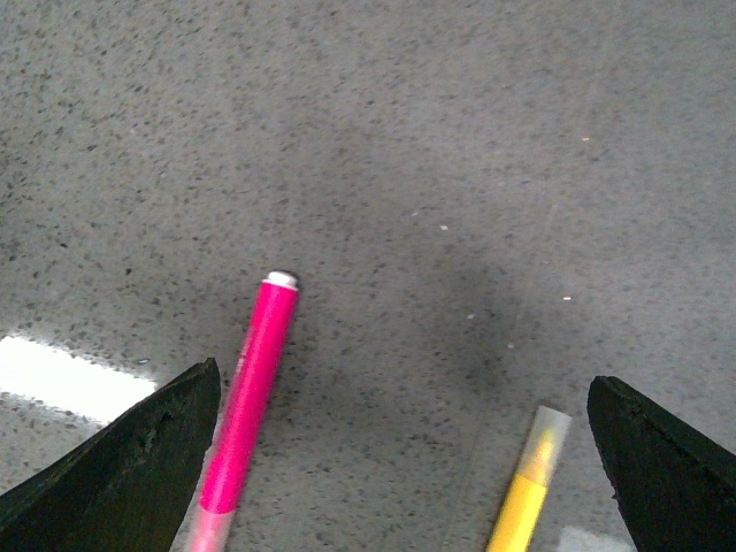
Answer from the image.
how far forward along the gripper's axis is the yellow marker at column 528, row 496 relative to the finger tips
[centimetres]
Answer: Around 5.6 centimetres forward.
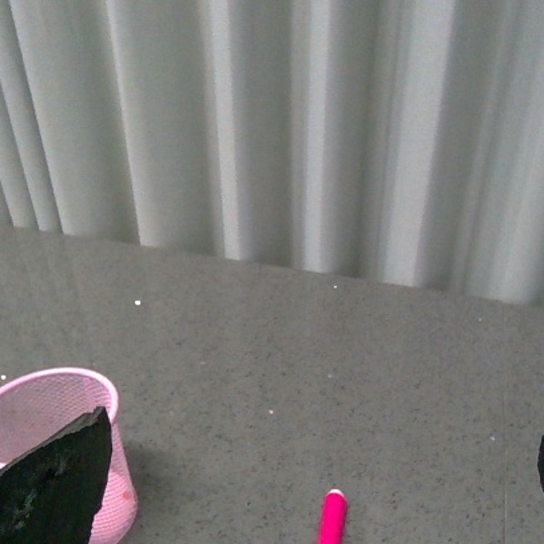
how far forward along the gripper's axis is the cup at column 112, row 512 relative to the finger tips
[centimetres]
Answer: Around 16.3 centimetres forward.
